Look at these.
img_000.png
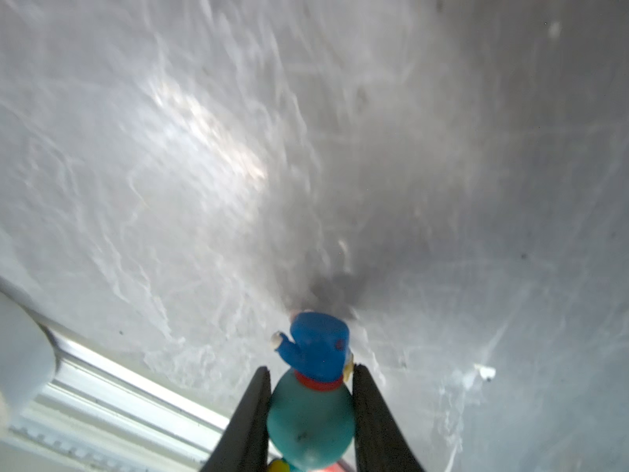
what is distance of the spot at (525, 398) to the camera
13.8 centimeters
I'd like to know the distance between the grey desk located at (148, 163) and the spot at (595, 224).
15.1 centimeters
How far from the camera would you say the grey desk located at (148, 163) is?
8.6 centimeters
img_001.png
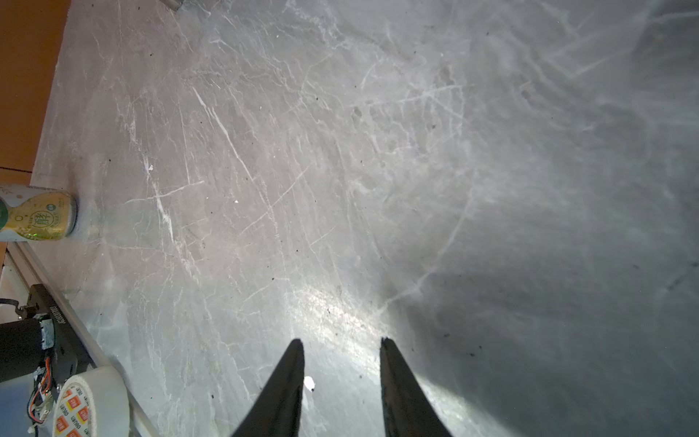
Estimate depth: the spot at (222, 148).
20.5 centimeters
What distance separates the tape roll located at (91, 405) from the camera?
21.9 centimeters
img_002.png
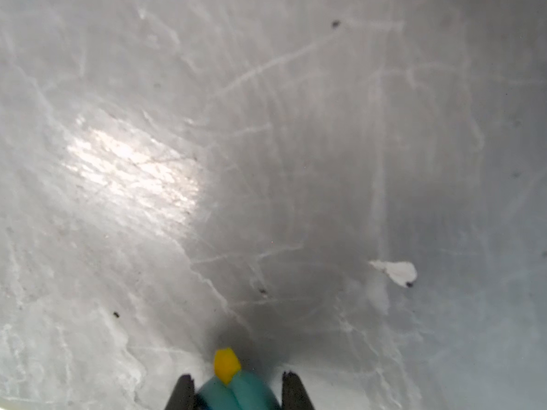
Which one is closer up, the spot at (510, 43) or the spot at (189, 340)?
The spot at (510, 43)
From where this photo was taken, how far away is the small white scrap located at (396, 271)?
9.3 centimeters
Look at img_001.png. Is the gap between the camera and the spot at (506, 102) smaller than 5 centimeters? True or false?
False
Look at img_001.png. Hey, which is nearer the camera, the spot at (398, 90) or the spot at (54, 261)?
The spot at (398, 90)
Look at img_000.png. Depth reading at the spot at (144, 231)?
9.9 centimeters
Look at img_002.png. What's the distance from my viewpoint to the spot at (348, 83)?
7.6 centimeters
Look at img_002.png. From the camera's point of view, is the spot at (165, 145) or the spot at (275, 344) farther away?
The spot at (275, 344)
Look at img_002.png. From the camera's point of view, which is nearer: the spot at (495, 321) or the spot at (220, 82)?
The spot at (220, 82)
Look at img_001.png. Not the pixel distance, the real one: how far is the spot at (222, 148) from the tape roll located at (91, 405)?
24.6 centimeters
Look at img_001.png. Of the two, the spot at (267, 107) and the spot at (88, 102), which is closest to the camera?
The spot at (267, 107)
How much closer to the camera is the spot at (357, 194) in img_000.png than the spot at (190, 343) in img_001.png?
11.5 centimeters
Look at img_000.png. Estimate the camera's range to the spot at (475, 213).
9.0 centimeters
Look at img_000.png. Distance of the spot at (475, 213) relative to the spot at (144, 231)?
11.9 centimeters
